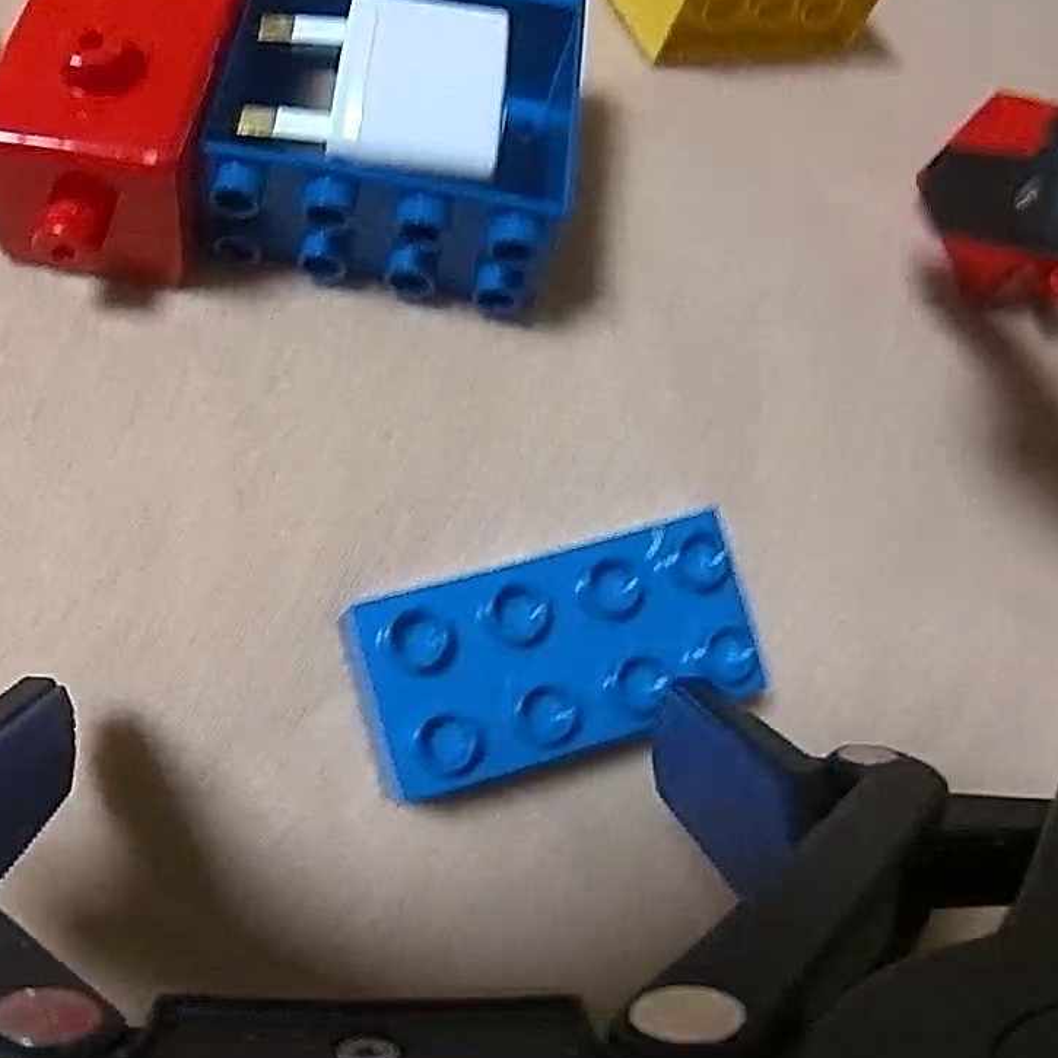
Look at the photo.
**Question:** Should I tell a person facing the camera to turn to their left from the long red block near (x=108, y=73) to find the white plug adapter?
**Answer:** yes

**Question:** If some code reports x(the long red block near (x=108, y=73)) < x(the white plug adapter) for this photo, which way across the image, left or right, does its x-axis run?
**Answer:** right

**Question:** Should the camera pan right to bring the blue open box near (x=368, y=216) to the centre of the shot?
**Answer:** no

